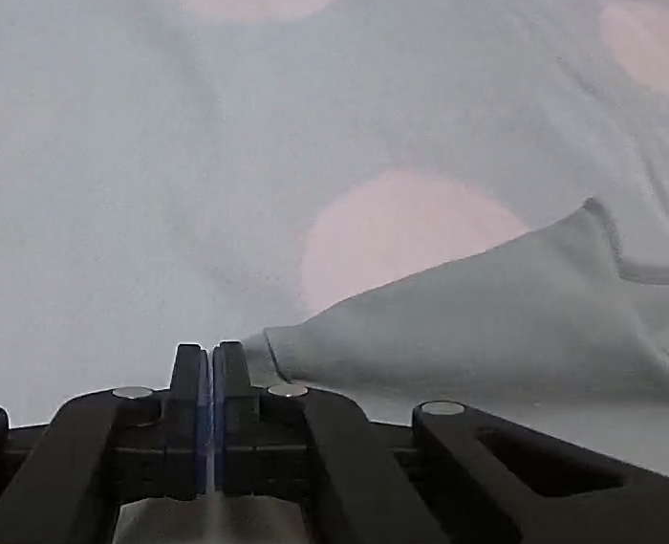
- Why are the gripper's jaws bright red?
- They aren't bright red; the gripper's jaws are black.
- What distance is there between pixel <469, 167> and the spot @ <544, 306> (inches)?
- Approx. 3.0 in.
- camera-to-pixel <527, 317> minus camera-to-pixel <133, 480> (inches)?
- Approx. 2.4 in.
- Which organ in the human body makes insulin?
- The pancreas
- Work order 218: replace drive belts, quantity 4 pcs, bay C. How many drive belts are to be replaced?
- 4 pcs
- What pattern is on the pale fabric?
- It has large pink round dots on a pale grey-blue background.
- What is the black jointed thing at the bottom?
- It is a gripper with two jaws.
